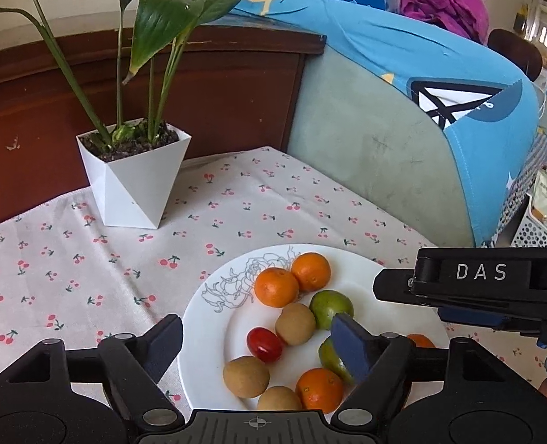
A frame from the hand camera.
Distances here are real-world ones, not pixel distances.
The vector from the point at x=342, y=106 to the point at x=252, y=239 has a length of 24.5 cm.
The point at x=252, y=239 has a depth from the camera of 31.9 cm.
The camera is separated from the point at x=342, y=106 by 43.9 cm.
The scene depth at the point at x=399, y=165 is 40.3 cm.
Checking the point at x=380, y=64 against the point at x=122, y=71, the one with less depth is the point at x=122, y=71.
